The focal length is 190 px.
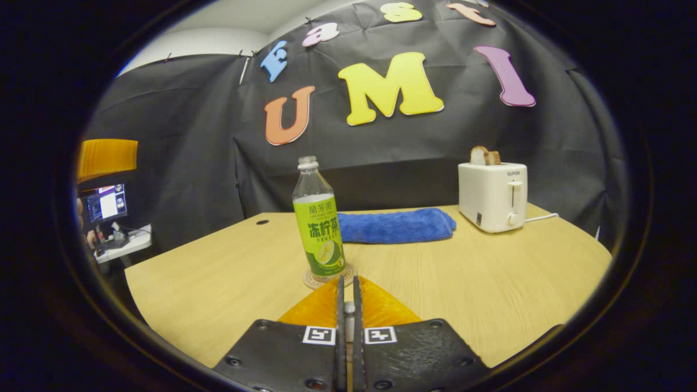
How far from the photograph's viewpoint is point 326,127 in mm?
741

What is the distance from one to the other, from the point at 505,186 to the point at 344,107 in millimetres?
642

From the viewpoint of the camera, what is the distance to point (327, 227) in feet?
0.86

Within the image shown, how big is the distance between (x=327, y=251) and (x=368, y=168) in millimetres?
490

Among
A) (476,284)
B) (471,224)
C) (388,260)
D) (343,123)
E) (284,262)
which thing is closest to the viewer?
(476,284)

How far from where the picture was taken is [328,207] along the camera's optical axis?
0.26 meters

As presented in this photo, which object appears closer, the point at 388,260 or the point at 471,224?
the point at 388,260

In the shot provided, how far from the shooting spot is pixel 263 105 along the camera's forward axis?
870 mm

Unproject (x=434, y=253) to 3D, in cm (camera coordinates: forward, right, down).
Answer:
(32.2, 16.6, 12.1)

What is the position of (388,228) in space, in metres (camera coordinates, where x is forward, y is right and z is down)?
(0.476, 0.102, 0.092)

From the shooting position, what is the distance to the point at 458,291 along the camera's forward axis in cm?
19.7

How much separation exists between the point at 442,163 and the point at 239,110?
1.15 m

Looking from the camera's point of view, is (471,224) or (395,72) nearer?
(471,224)

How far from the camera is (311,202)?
252mm

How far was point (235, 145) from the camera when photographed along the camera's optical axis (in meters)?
0.98

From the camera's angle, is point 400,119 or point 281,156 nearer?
point 400,119

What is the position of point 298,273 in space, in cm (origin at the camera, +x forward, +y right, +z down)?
(31.5, -9.3, 16.1)

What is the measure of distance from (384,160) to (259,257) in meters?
0.53

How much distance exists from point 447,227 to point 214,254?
0.64 meters

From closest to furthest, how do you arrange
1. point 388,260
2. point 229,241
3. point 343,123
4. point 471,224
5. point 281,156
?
1. point 388,260
2. point 471,224
3. point 229,241
4. point 343,123
5. point 281,156

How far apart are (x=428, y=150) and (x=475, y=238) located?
36.8 centimetres

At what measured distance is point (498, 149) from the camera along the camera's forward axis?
46.1cm

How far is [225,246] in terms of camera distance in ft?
1.62
